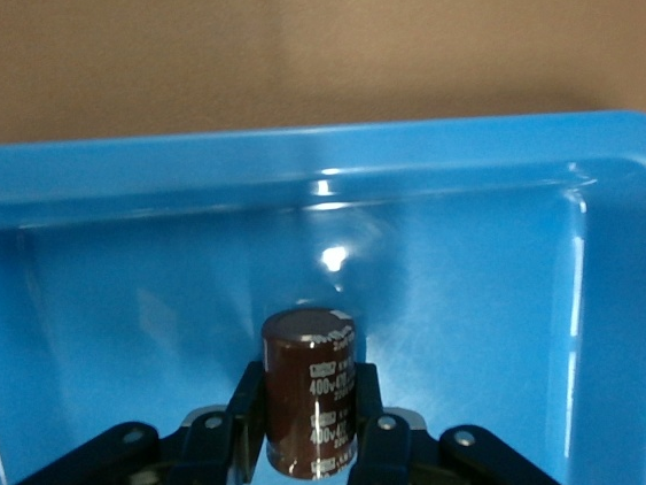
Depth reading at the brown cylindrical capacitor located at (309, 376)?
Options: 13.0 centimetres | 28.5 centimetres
13.0 centimetres
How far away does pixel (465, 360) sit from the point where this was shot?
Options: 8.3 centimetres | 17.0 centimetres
17.0 centimetres
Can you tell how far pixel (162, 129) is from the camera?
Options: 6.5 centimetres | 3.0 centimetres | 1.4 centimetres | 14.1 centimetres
14.1 centimetres
